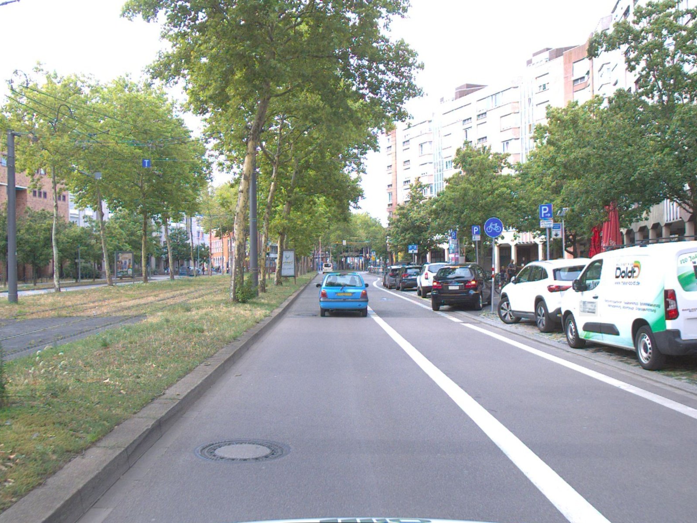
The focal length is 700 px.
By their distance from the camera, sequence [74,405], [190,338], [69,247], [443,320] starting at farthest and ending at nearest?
[69,247], [443,320], [190,338], [74,405]

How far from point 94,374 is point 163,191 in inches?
2079

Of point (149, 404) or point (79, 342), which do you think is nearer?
point (149, 404)

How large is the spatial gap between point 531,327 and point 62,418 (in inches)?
540

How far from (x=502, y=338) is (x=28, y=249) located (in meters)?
55.9

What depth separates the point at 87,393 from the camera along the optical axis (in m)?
7.17

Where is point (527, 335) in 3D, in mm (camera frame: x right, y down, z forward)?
(4093, 1619, 16181)

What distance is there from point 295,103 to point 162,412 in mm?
27757

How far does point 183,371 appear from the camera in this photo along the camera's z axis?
8.88 meters

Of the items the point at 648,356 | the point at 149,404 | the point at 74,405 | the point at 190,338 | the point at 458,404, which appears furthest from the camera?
the point at 190,338

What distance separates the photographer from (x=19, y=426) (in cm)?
551

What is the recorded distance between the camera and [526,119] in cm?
7605

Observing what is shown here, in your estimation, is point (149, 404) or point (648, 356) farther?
point (648, 356)

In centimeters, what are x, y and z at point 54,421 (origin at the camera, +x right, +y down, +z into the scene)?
(-244, 126, 580)

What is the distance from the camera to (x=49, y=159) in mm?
42123

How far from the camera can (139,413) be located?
252 inches

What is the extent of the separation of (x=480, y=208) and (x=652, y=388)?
28.4 metres

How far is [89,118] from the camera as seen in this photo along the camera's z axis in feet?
144

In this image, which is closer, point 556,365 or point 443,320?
point 556,365

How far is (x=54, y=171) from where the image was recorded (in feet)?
133

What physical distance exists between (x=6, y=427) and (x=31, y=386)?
218 centimetres

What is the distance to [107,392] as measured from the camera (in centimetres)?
732

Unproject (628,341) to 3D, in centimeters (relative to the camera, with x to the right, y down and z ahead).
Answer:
(451, 123, 1141)
